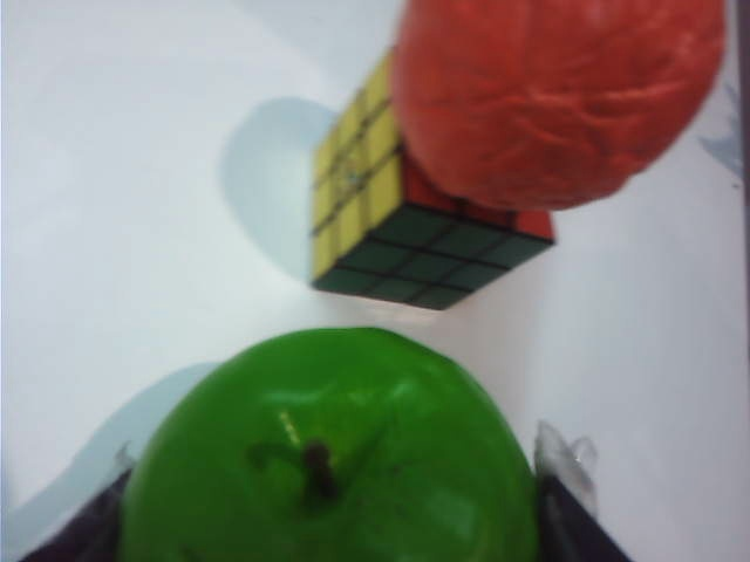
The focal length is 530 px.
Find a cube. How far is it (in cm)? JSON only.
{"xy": [396, 240], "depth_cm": 15.1}
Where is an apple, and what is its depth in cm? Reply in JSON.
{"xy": [347, 444], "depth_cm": 8.9}
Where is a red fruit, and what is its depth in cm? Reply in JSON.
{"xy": [532, 104], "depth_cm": 9.8}
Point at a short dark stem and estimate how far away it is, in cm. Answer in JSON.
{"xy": [316, 456], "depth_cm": 8.7}
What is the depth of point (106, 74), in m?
0.166
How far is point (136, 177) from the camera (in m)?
0.159
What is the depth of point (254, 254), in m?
0.170
